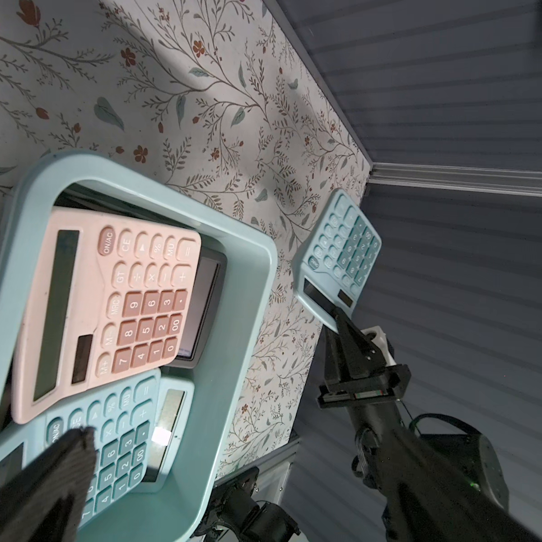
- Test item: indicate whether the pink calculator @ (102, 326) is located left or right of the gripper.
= left
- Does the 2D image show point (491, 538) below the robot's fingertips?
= yes
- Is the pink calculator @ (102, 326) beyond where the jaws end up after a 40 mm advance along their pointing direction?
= yes
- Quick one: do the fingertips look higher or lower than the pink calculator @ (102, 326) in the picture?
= lower
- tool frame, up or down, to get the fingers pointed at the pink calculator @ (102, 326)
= down
